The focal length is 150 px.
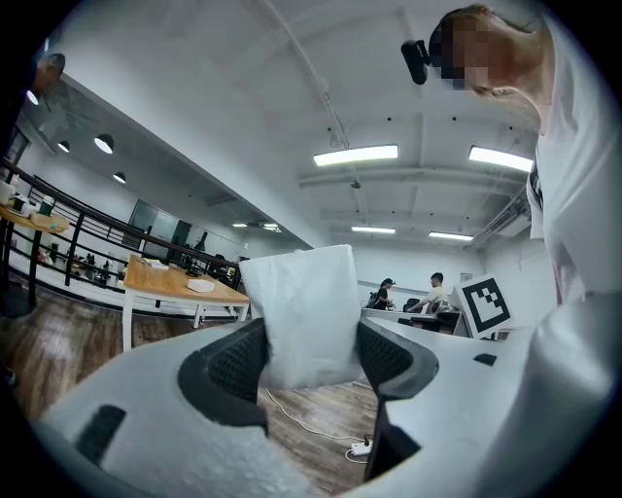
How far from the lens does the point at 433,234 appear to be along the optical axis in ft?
10.19

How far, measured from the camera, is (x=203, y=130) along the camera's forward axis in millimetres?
1544

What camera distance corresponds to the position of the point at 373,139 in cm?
218.1

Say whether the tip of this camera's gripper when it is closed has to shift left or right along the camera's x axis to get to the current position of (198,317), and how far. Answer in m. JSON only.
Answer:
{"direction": "left", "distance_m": 1.517}

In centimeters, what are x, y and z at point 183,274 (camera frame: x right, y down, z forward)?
(-128.5, 26.5, 120.7)

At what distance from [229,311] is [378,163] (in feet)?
13.62

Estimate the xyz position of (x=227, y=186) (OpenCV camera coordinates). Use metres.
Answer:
(-1.342, -1.021, 2.117)

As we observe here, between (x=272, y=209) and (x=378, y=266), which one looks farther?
(x=378, y=266)

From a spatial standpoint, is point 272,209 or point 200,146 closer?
point 200,146

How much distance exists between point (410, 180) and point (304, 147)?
229.6cm

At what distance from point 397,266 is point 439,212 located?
87.35 inches

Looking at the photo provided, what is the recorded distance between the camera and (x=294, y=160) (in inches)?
126.01

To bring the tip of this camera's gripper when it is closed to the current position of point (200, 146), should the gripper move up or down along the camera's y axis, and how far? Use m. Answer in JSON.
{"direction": "up", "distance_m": 1.546}

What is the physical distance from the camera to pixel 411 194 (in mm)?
2999

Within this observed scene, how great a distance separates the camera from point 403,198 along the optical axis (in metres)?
3.24

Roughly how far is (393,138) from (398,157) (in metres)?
0.42

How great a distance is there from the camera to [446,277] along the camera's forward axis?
3774 mm

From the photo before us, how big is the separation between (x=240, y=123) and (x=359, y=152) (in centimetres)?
213.2

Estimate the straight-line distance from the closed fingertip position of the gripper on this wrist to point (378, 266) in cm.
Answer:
536.3

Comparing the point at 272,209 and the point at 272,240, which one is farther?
the point at 272,240

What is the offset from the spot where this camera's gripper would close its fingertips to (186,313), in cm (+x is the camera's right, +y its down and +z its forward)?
(-184.7, 91.3, 158.3)

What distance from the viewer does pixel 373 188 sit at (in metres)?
3.29

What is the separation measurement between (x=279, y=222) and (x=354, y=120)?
2.52m

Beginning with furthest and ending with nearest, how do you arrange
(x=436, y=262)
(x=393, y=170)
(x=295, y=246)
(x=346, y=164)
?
(x=295, y=246) → (x=436, y=262) → (x=346, y=164) → (x=393, y=170)

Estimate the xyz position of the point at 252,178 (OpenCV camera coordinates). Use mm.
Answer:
(-1098, -1333, 2531)

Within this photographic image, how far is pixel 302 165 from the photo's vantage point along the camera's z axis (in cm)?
329.3

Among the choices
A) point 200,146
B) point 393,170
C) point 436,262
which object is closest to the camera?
point 200,146
